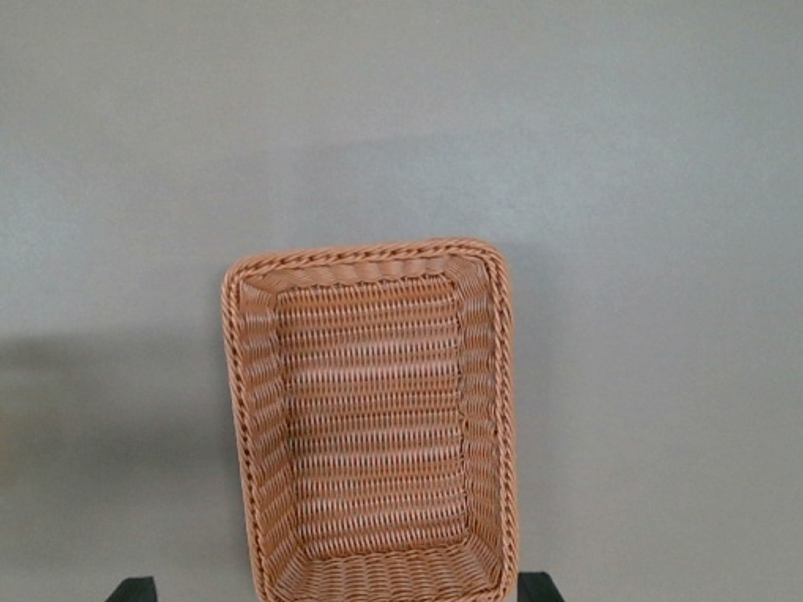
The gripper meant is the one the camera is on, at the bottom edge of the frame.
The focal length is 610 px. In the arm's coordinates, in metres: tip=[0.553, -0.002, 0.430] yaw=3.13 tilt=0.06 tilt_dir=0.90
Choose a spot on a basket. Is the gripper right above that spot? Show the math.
Basket: at (369, 353)
Spot straight below the gripper: (380, 352)
Gap right in the image ≈ -0.010 m
Gap up in the image ≈ -0.001 m
Image right, in the arm's axes = (cos(yaw), sin(yaw)) = (cos(3.13), sin(3.13)) = (-1.000, 0.012)
Image up, in the arm's axes = (-sin(yaw), cos(yaw)) = (-0.012, -1.000)
Move = gap right * image right + gap up * image up = -0.010 * (-1.000, 0.012) + (-0.001) * (-0.012, -1.000) = (0.010, 0.001) m
Target = tip + move = (0.553, -0.002) + (0.010, 0.001) = (0.563, -0.001) m
Distance to move = sqrt(0.010^2 + 0.001^2) = 0.010 m
Lined up (within 0.02 m)? 0.010 < 0.02, so yes
